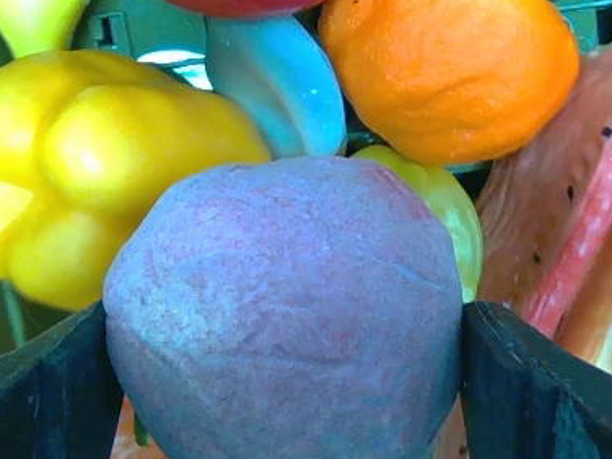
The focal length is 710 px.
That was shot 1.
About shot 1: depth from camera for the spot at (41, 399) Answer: approx. 10.2 cm
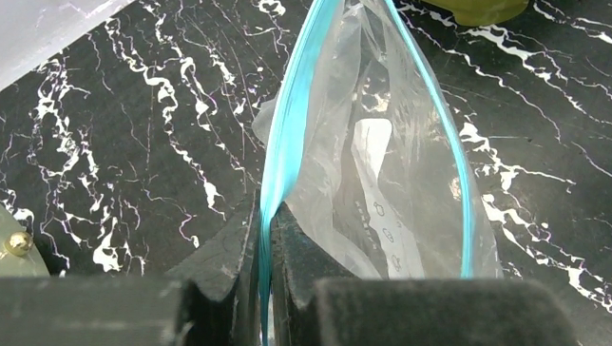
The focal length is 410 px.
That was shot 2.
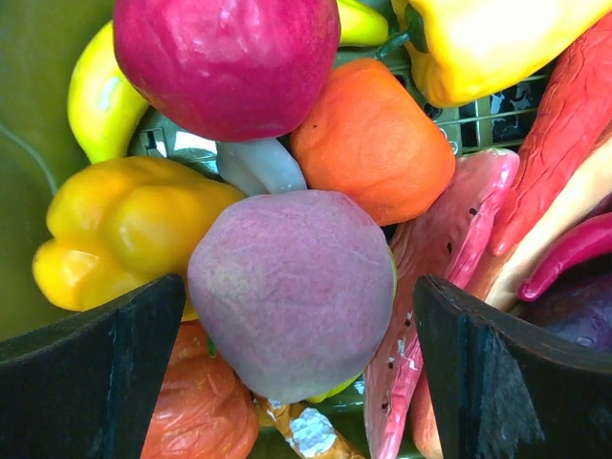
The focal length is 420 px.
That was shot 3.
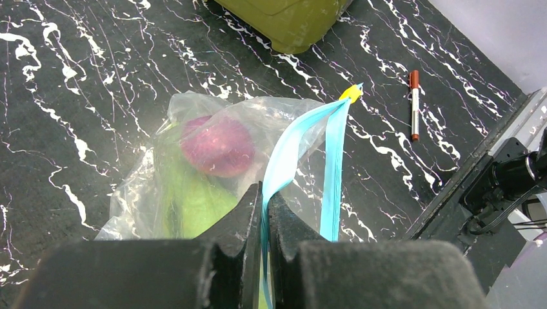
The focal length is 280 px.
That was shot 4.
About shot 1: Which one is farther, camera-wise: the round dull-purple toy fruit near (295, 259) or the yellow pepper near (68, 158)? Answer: the yellow pepper
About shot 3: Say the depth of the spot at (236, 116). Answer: approx. 13.3 cm
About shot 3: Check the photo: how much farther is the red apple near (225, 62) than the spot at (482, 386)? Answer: approx. 2.8 cm
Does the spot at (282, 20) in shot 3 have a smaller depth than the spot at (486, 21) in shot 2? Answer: yes
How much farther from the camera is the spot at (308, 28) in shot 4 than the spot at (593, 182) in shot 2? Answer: 5.9 cm
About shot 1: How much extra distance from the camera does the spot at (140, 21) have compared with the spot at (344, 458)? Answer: approx. 12.0 cm
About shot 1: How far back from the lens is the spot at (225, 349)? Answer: approx. 11.2 cm
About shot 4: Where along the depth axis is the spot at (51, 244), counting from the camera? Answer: approx. 28.5 cm
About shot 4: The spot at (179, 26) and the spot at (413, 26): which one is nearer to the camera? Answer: the spot at (179, 26)
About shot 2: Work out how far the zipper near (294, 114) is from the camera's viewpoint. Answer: approx. 9.7 cm
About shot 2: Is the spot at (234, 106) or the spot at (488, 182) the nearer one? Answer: the spot at (488, 182)
